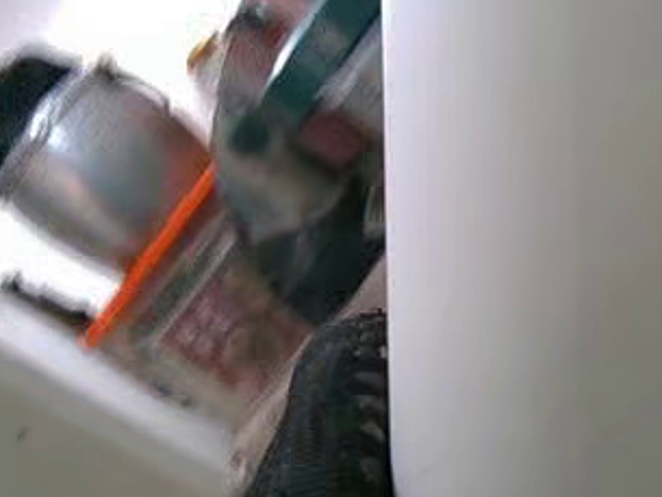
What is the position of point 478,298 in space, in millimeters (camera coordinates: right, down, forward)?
(10, 4, 60)

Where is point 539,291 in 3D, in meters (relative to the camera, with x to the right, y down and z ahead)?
(0.014, 0.003, 0.058)

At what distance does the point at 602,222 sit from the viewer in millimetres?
58

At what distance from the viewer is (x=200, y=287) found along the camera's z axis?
1232 millimetres

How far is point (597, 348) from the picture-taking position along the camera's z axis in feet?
0.186

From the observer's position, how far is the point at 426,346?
64 mm

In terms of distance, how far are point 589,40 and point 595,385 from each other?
0.077 feet

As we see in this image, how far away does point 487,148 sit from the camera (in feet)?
0.200

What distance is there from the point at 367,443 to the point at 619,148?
0.029 m

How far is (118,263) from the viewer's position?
129.5 cm

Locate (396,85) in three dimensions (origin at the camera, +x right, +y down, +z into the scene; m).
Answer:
(0.005, -0.012, 0.069)

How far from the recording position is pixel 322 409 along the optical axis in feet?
0.234

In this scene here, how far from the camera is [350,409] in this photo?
70 mm

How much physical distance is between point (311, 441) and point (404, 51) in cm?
3.1

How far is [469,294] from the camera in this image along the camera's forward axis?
61 millimetres
